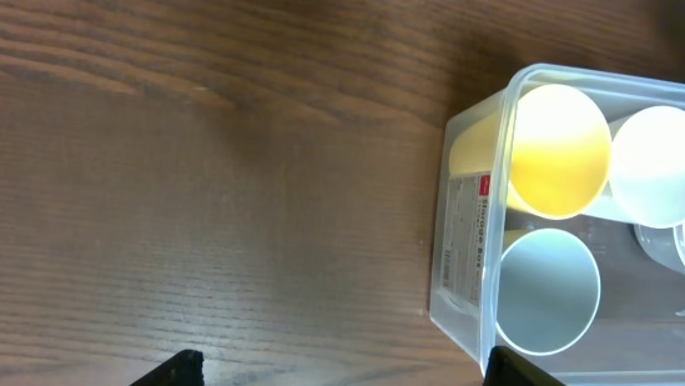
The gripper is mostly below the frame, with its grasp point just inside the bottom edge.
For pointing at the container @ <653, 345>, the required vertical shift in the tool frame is down.
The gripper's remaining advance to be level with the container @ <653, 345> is 20.7 centimetres.
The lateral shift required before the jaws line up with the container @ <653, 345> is 27.9 centimetres right.
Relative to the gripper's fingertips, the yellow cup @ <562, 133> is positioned 13.7 centimetres right, 1.7 centimetres up and 18.1 centimetres forward.
